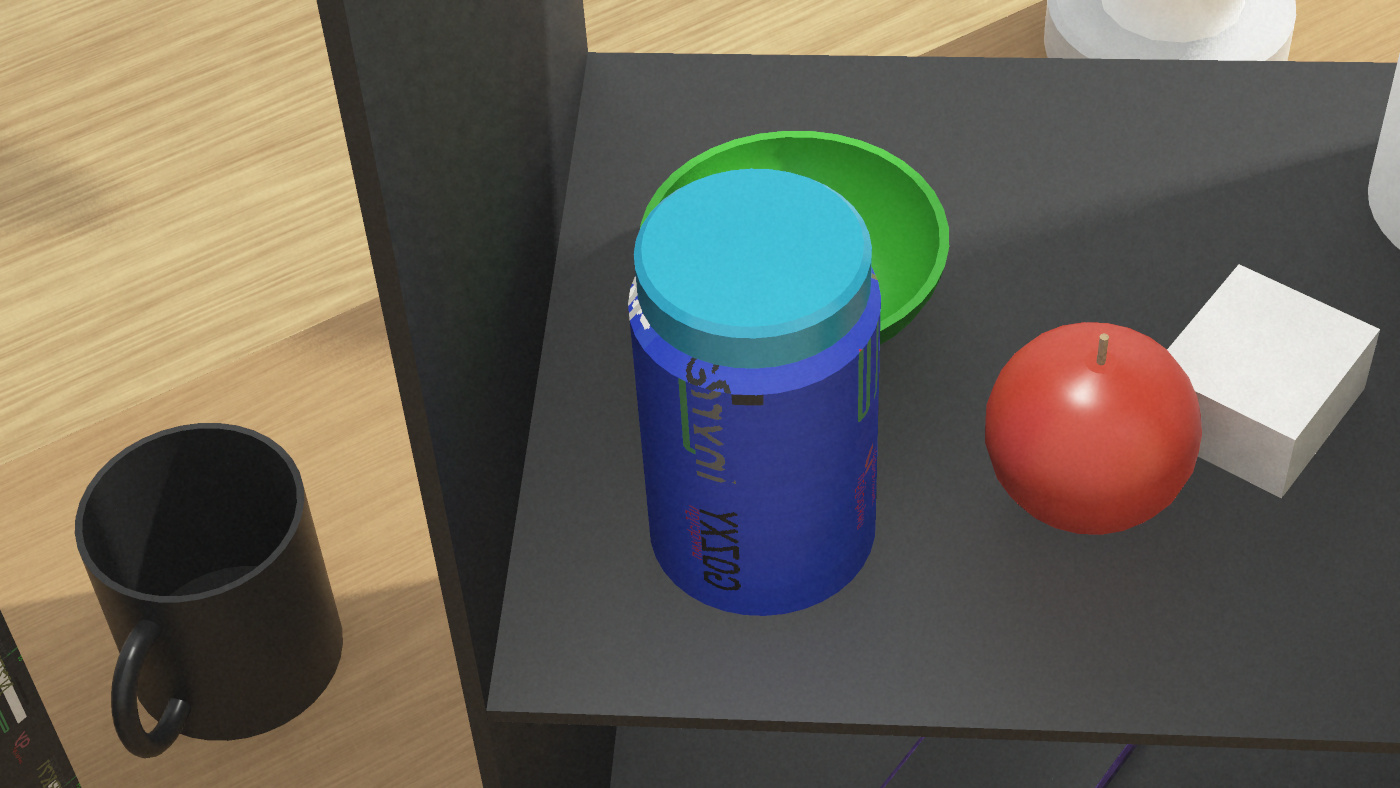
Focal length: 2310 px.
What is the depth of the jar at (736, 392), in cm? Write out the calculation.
True size ≈ 6.3 cm
Opposite edges: (636, 392), (878, 392)
Size in pixels = 878 − 636 = 242 px
Distance = focal length × true size / size in pixels = 2310 × 6.3 / 242 = 60.1 cm
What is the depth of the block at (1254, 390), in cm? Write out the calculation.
True size ≈ 5.8 cm
Opposite edges: (1216, 465), (1303, 294)
Size in pixels = √((1303 − 1216)² + (465 − 294)²) = 192 px
Distance = focal length × true size / size in pixels = 2310 × 5.8 / 192 = 69.8 cm
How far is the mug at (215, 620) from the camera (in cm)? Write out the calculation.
True size ≈ 13.3 cm
Opposite edges: (176, 427), (240, 738)
Size in pixels = √((240 − 176)² + (738 − 427)²) = 318 px
Distance = focal length × true size / size in pixels = 2310 × 13.3 / 318 = 96.6 cm
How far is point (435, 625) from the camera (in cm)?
100.4
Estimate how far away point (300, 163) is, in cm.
214.8
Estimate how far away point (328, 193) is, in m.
2.119
